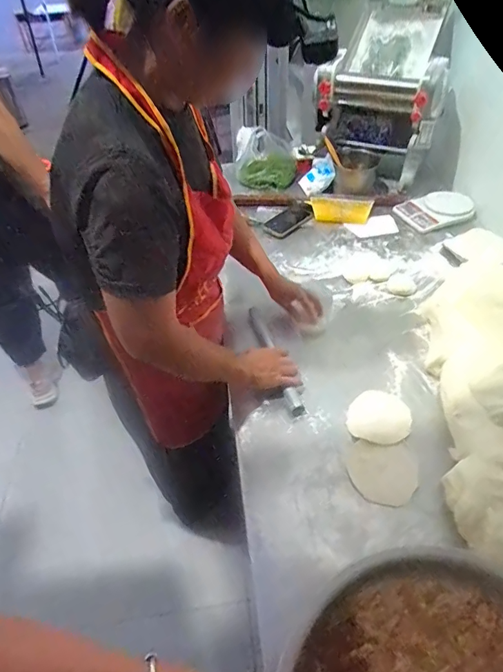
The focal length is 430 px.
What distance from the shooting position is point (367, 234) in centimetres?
122.1

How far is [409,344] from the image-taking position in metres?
0.960

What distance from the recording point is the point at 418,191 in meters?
1.406

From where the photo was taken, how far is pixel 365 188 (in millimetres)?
1338

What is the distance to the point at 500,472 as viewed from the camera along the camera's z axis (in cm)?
65.2

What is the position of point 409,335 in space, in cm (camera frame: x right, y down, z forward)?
(35.6, -0.2, 97.3)

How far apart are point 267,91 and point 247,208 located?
1.659 feet

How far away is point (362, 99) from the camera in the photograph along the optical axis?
1251mm

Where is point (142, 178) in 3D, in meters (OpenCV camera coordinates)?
(-0.143, -0.207, 0.568)

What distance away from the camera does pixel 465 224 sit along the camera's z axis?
1.222 meters

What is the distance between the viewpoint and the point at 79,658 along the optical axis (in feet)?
1.124

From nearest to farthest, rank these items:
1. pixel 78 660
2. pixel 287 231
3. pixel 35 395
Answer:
1. pixel 78 660
2. pixel 287 231
3. pixel 35 395

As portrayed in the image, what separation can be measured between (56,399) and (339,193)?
1385mm

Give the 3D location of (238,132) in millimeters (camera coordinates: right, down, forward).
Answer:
(-49, -791, 1675)

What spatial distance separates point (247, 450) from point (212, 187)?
457 millimetres

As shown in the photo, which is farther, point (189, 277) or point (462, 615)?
point (189, 277)

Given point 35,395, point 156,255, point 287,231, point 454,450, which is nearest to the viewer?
point 156,255

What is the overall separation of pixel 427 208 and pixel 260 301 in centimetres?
62.6

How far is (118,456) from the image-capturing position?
1718mm

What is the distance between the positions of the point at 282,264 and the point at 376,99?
0.580 metres

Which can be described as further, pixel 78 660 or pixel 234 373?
pixel 234 373

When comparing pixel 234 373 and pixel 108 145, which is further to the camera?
pixel 234 373

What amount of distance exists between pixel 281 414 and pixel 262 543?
0.762 ft
